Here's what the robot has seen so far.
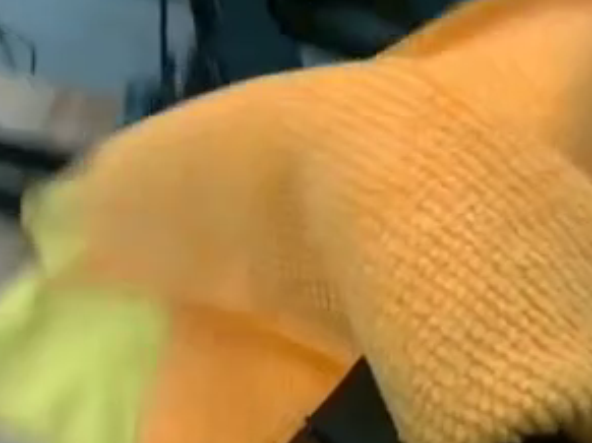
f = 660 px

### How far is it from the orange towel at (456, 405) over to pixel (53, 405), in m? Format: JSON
{"result_m": 0.36}

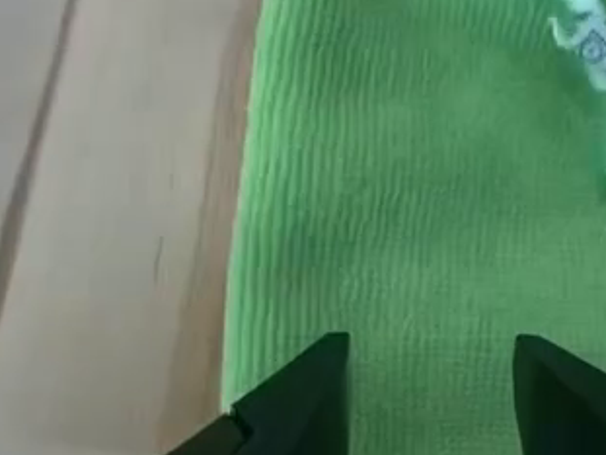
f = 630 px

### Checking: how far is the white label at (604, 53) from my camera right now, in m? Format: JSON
{"result_m": 0.12}

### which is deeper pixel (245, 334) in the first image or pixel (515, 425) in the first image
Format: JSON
{"result": "pixel (245, 334) in the first image"}

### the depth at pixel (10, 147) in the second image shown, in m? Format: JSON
{"result_m": 0.13}

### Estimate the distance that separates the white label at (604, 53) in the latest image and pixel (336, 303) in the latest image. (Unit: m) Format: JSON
{"result_m": 0.07}

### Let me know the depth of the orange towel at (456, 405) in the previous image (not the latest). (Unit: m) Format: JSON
{"result_m": 0.07}

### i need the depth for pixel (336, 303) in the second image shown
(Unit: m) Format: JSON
{"result_m": 0.12}

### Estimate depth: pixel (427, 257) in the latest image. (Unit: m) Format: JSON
{"result_m": 0.12}

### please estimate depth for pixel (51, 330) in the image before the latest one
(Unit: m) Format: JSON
{"result_m": 0.41}

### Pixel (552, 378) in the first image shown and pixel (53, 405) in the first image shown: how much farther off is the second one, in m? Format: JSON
{"result_m": 0.31}

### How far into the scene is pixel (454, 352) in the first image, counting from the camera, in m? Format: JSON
{"result_m": 0.08}

